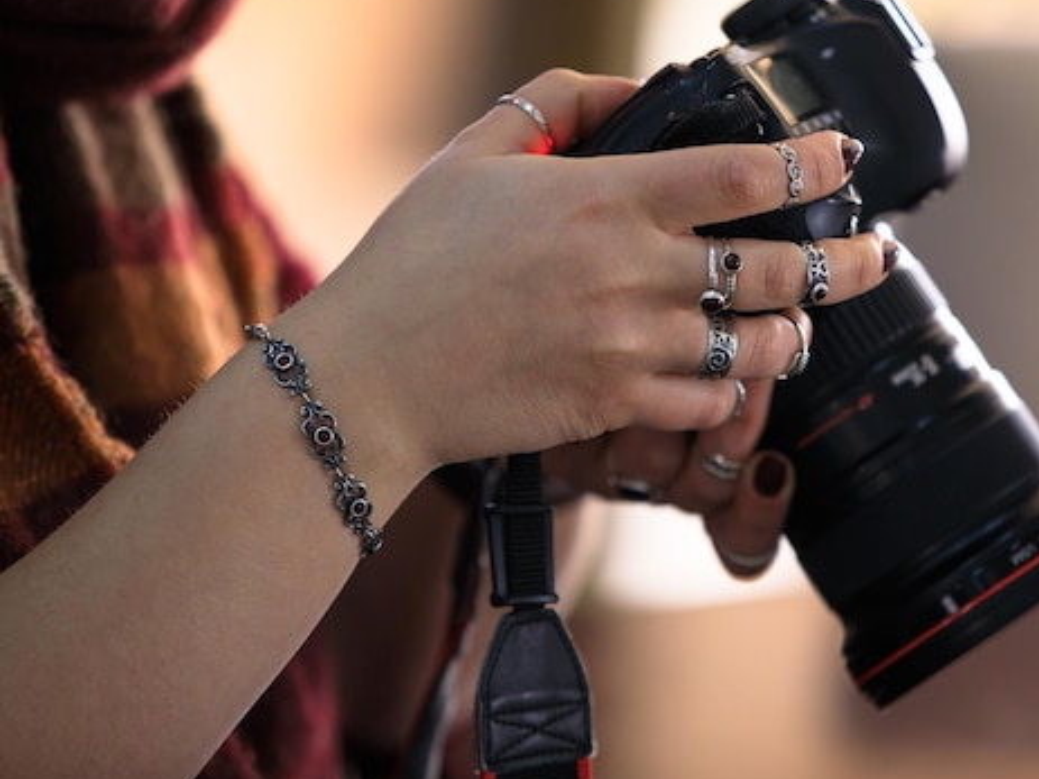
(1) Of the beaded bracelet at pixel [319, 436] and the dslr camera, which lies nearer to the camera?
Solution: beaded bracelet
(2) Find the distance between the spot at pixel [719, 147] and the camera. Answer in m. Leave out the unit.
Solution: 0.613
(3) Please report the distance between the lens and the spot at pixel [791, 313]. Answer in m. Leave out the unit.
Solution: 0.646
(4) What depth does the camera see the spot at pixel [396, 358] at? Answer in m. Leave out the unit.
Solution: 0.599
(5) Using depth, how far is the dslr camera at pixel [883, 358] from the beaded bracelet at pixel [319, 436]? Answer in m. Leave out the unit.
Solution: 0.177
(6) Depth estimate for the spot at pixel [591, 380], please. Answer in m. Leave out the unit.
Solution: 0.622
